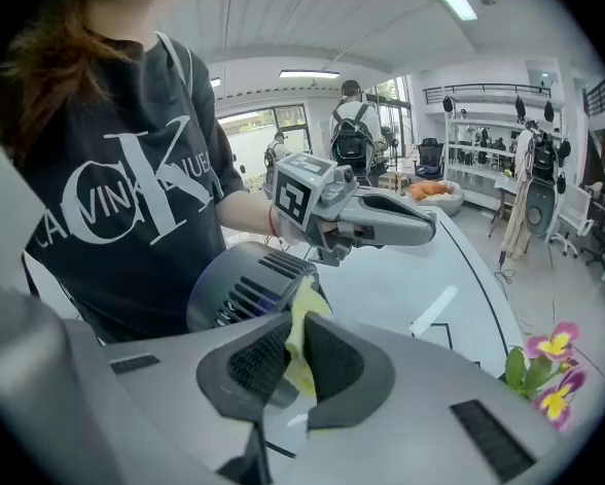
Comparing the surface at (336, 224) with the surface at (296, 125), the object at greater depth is the surface at (296, 125).
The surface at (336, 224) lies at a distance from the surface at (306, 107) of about 5.16 m.
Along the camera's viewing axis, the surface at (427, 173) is 2.41 m out.
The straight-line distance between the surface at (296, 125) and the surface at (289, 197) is 5.05 m.
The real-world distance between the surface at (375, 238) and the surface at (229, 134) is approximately 4.83 m.
